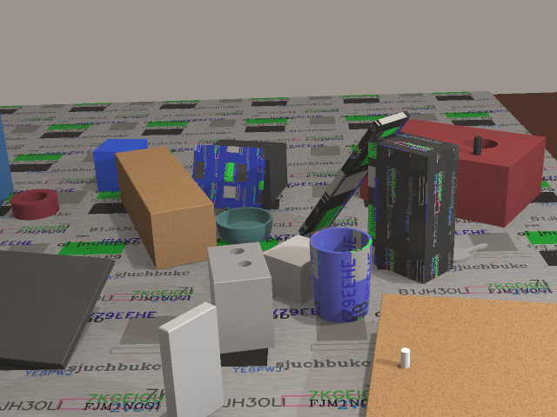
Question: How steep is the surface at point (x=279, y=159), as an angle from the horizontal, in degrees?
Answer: 90°

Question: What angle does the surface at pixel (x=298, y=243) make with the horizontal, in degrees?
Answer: 0°

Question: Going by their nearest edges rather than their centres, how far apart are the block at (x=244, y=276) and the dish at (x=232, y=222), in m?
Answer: 0.132 m

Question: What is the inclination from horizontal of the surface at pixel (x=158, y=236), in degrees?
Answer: 90°

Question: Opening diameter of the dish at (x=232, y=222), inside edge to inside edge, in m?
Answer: 0.056 m

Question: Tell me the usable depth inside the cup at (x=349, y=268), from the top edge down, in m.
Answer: 0.061 m

